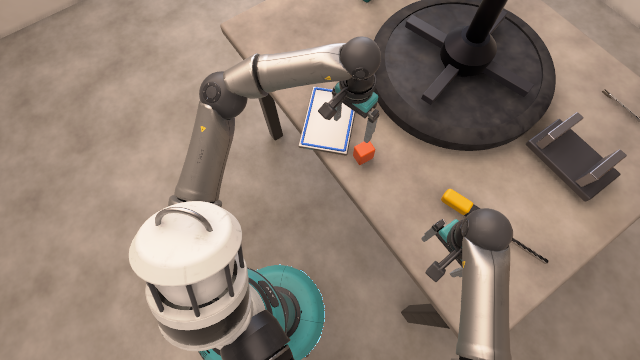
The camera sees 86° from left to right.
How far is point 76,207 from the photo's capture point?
182.9cm

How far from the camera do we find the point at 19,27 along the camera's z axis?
2.275 m

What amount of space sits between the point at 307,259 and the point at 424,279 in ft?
2.917

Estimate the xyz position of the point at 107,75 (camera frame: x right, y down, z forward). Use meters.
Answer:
(-1.323, -0.650, 2.135)

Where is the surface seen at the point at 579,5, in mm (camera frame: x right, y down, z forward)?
(1704, -1146, 2252)

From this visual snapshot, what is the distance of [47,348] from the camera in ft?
5.205

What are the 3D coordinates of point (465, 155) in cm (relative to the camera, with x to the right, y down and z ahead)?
(43.1, -7.2, 101.5)

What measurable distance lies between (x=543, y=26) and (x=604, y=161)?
1.842ft

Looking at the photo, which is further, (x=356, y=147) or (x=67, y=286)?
(x=67, y=286)

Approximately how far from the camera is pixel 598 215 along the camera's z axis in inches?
37.09

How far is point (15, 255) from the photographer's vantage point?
1745 mm

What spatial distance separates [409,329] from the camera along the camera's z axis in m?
1.581

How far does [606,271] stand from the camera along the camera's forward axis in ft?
5.422

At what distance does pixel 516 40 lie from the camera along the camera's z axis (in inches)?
43.12

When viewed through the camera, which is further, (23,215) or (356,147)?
(23,215)

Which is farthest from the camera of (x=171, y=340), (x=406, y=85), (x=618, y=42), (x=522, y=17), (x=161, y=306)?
(x=618, y=42)

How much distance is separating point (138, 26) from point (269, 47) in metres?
1.606

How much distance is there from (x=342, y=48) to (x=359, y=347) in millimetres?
1390

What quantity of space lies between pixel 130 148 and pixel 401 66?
160.5 centimetres

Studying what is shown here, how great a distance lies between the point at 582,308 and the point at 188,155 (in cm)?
186.2

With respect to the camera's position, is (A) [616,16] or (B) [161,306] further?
(A) [616,16]

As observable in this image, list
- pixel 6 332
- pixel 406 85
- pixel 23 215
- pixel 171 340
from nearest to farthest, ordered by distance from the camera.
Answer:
pixel 171 340 → pixel 406 85 → pixel 6 332 → pixel 23 215

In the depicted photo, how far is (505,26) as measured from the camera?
1117 mm
